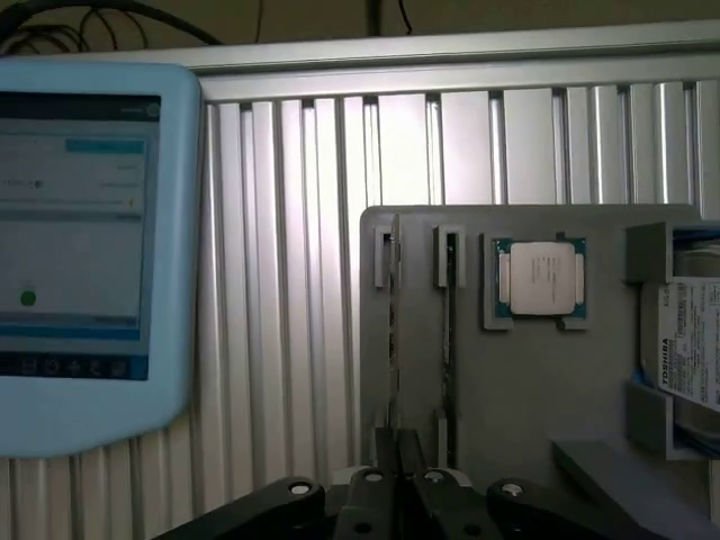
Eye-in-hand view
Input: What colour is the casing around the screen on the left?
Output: The casing is light blue.
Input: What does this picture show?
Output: A black gripper reaches over a grey holder of computer parts on a ridged metal surface, with a tablet-like device at the left.
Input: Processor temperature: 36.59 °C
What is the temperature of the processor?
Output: The processor's temperature is 36.59 °C.
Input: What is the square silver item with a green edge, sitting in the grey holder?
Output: A computer processor
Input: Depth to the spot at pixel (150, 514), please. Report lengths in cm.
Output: roughly 28.4 centimeters
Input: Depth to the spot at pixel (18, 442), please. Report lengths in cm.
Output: roughly 24.6 centimeters
